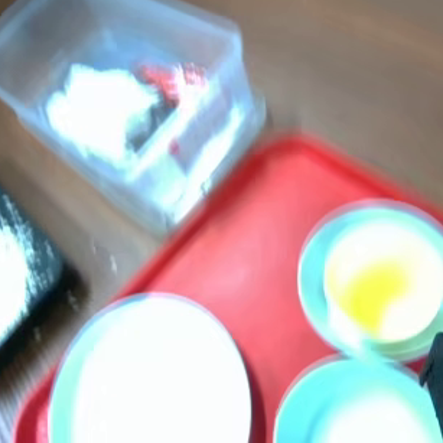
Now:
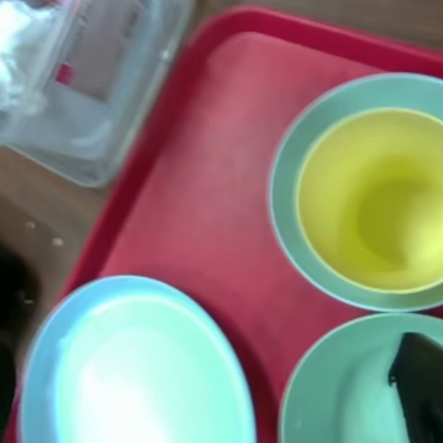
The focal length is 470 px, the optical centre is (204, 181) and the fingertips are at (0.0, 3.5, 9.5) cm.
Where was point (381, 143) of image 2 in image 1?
[385, 245]
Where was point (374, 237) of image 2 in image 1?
[360, 309]
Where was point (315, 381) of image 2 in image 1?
[303, 402]
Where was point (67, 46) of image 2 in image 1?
[183, 132]
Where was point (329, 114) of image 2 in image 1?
[356, 219]
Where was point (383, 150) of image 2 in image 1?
[384, 251]
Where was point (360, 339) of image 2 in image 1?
[335, 381]
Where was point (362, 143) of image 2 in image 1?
[373, 242]
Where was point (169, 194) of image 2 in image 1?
[216, 249]
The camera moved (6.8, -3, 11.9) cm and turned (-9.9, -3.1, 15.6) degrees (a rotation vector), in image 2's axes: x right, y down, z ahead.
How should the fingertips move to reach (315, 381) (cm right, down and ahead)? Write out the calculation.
Same point in image 1: (303, 402)
Lens distortion: small
Corrected for the turn = (303, 402) rotated by (9.9, 3.1, -15.6) degrees = (366, 277)
Shift in y = 277 - 381 = -104 px
Pixels from centre = 277 - 181 = 96 px
Depth = (focal length * move down - pixels from centre * move ahead) / shift = (470 * (-3) - 96 * 11.9) / (-104) = (-1410 - 1142.4) / (-104) = -2552.4 / (-104) = 24.5 cm
Right of the camera = (x - centre x) * depth / focal length = (315 - 204) * 24.5 / 470 = 5.8 cm
Down from the camera = (y - centre y) * depth / focal length = (381 - 181) * 24.5 / 470 = 10.4 cm
Offset = (right, down, depth) - fingertips = (5.8, 10.4, 24.5) - (0.0, 3.5, 9.5) = (5.8, 6.9, 15.0) cm
Is that point where the fingertips would close? no
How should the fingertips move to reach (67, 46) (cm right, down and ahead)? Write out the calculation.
Same point in image 1: (183, 132)
Lens distortion: small
Corrected for the turn = (183, 132) rotated by (9.9, 3.1, -15.6) degrees = (184, 53)
Shift in x = 184 - 67 = 117 px
Pixels from centre = 184 - 204 = -20 px
Depth = (focal length * move right - pixels from centre * move ahead) / shift = (470 * 6.8 - (-20) * 11.9) / 117 = (3196 - (-238)) / 117 = 3434 / 117 = 29.4 cm
Right of the camera = (x - centre x) * depth / focal length = (67 - 204) * 29.4 / 470 = -8.6 cm
Down from the camera = (y - centre y) * depth / focal length = (46 - 181) * 29.4 / 470 = -8.4 cm
Offset = (right, down, depth) - fingertips = (-8.6, -8.4, 29.4) - (0.0, 3.5, 9.5) = (-8.6, -11.9, 19.9) cm
Is that point where the fingertips would close? no
